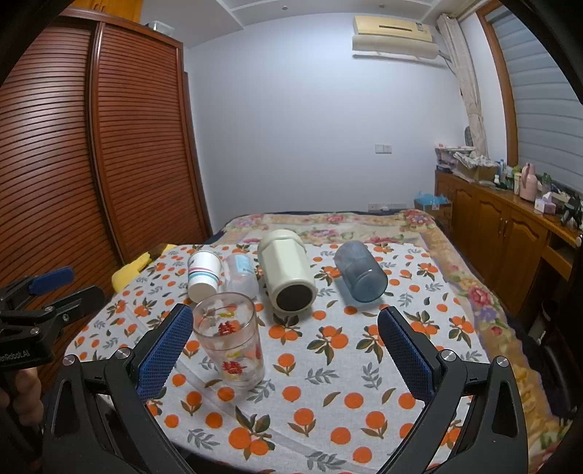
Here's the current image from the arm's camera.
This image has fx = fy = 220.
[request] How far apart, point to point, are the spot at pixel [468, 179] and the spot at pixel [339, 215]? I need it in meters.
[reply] 1.150 meters
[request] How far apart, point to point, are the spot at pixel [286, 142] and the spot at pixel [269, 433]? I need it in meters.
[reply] 2.246 meters
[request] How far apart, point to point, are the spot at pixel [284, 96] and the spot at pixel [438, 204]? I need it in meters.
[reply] 1.753 meters
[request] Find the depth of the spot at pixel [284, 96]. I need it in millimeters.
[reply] 1877 millimeters
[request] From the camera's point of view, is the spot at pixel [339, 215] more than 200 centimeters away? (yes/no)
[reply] No
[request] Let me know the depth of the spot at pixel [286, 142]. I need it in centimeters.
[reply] 207.8 centimeters
